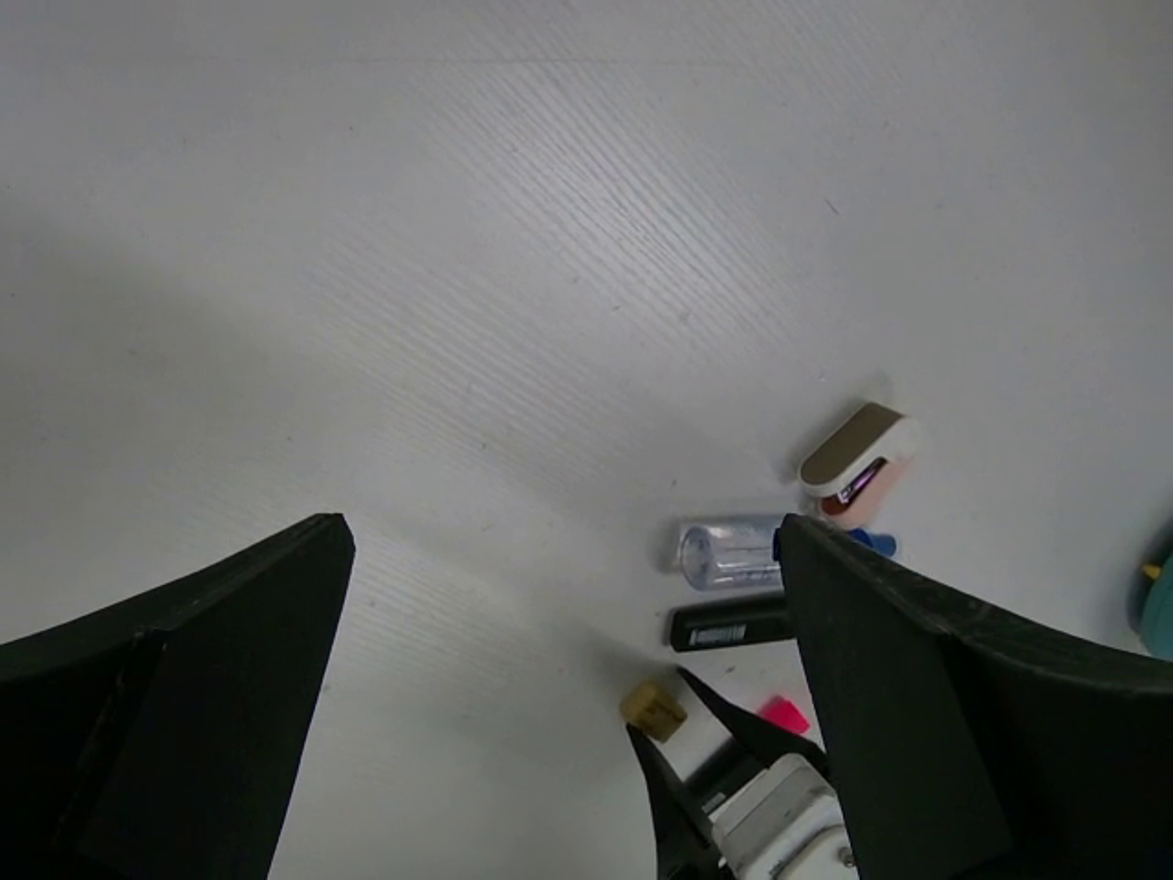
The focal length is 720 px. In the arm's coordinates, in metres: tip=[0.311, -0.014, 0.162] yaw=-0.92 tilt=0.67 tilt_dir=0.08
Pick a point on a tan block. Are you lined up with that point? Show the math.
Tan block: pixel (653, 704)
Going straight down, the gripper lands at: (424, 372)
Gap right in the image ≈ 0.103 m
Gap up in the image ≈ -0.188 m
Image right, in the arm's axes = (cos(yaw), sin(yaw)) = (cos(-0.92), sin(-0.92)) = (0.606, -0.796)
Image up, in the arm's axes = (-sin(yaw), cos(yaw)) = (0.796, 0.606)
Move = gap right · image right + gap up · image up = 0.103 · (0.606, -0.796) + (-0.188) · (0.796, 0.606) = (-0.087, -0.196) m
New position = tip + move = (0.311, -0.014) + (-0.087, -0.196) = (0.224, -0.210) m
Length of the move = √((-0.087)² + (-0.196)²) = 0.214 m
Lined up (within 0.02 m)? 0.214 ≥ 0.02, so no
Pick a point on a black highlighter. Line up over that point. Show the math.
Black highlighter: pixel (734, 627)
Going straight down, the gripper lands at: (424, 372)
Gap right in the image ≈ 0.149 m
Gap up in the image ≈ -0.151 m
Image right, in the arm's axes = (cos(yaw), sin(yaw)) = (cos(-0.92), sin(-0.92)) = (0.606, -0.796)
Image up, in the arm's axes = (-sin(yaw), cos(yaw)) = (0.796, 0.606)
Move = gap right · image right + gap up · image up = 0.149 · (0.606, -0.796) + (-0.151) · (0.796, 0.606) = (-0.030, -0.210) m
New position = tip + move = (0.311, -0.014) + (-0.030, -0.210) = (0.281, -0.224) m
Length of the move = √((-0.030)² + (-0.210)²) = 0.212 m
Lined up before moving (within 0.02 m)? 0.212 ≥ 0.02, so no
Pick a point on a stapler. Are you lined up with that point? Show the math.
Stapler: pixel (856, 459)
Going straight down, the gripper lands at: (424, 372)
Gap right in the image ≈ 0.203 m
Gap up in the image ≈ -0.058 m
Image right, in the arm's axes = (cos(yaw), sin(yaw)) = (cos(-0.92), sin(-0.92)) = (0.606, -0.796)
Image up, in the arm's axes = (-sin(yaw), cos(yaw)) = (0.796, 0.606)
Move = gap right · image right + gap up · image up = 0.203 · (0.606, -0.796) + (-0.058) · (0.796, 0.606) = (0.077, -0.197) m
New position = tip + move = (0.311, -0.014) + (0.077, -0.197) = (0.388, -0.211) m
Length of the move = √(0.077² + (-0.197)²) = 0.212 m
Lined up (within 0.02 m)? 0.212 ≥ 0.02, so no
